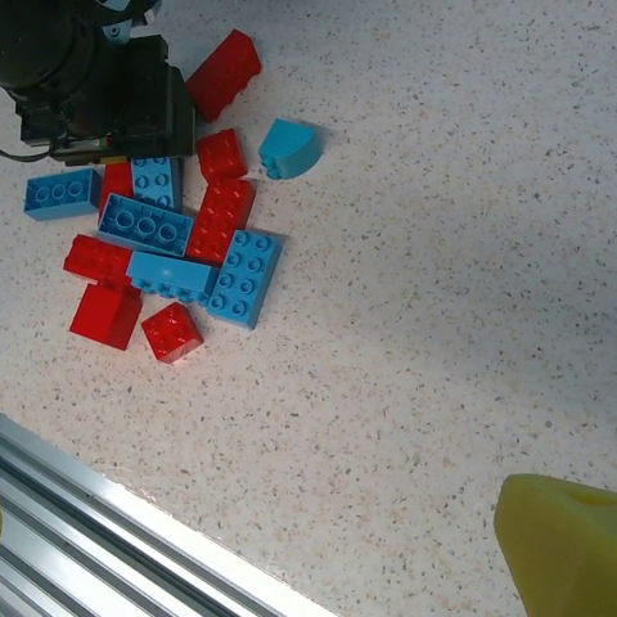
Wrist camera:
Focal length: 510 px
Question: I need the offset from my fingertips to the red lego at column 224, row 76 along my own left/right, up/down and forward/back axes. (in cm)
Answer: Measured from the fingertips in the gripper frame, the red lego at column 224, row 76 lies 1.4 centimeters to the left, 6.5 centimeters up and 35.9 centimeters forward.

